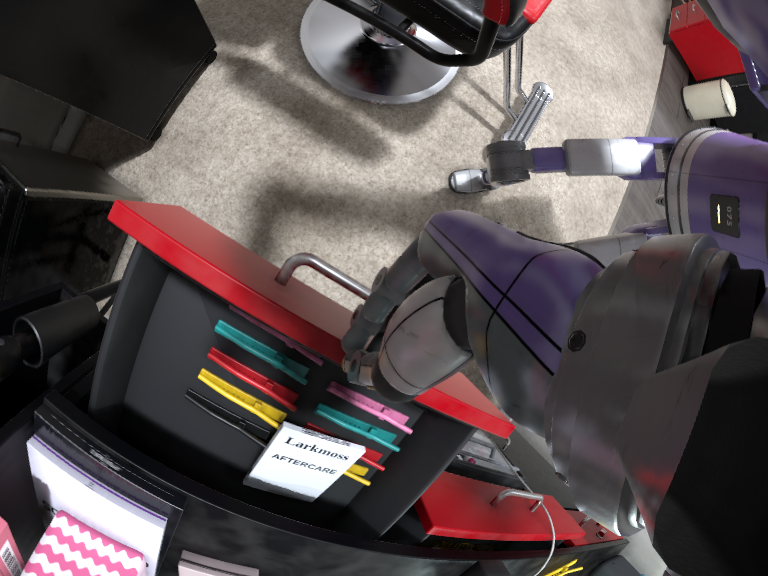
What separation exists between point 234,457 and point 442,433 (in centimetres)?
24.8

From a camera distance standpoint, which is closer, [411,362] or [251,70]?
[411,362]

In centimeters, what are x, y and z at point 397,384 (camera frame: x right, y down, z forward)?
(0.5, 3.4, 11.1)

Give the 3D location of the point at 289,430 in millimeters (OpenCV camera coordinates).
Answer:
(-91, 138, 281)

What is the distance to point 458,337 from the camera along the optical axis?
89 mm

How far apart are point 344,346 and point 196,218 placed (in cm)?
21.4

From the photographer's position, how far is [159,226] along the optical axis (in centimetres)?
17.9

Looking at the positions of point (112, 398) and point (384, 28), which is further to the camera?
point (384, 28)

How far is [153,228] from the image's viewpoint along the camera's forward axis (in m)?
0.172

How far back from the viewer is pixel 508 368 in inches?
2.56

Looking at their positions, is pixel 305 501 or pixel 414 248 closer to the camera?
pixel 414 248

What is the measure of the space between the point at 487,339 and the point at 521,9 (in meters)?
0.461

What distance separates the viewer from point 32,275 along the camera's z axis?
39.7 centimetres

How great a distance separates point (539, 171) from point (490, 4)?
13.35 inches

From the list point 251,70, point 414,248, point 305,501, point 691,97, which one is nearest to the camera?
point 414,248

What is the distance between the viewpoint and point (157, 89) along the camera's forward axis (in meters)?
0.585

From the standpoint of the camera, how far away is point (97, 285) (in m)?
0.723

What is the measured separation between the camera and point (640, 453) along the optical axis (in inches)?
0.70

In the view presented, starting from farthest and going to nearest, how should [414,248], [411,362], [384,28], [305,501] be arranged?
1. [384,28]
2. [305,501]
3. [414,248]
4. [411,362]

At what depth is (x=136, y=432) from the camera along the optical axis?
0.948 feet

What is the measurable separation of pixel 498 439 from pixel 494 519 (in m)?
0.552

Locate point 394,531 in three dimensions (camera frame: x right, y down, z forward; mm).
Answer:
(14, 329, 348)

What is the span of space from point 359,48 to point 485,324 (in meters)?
1.049
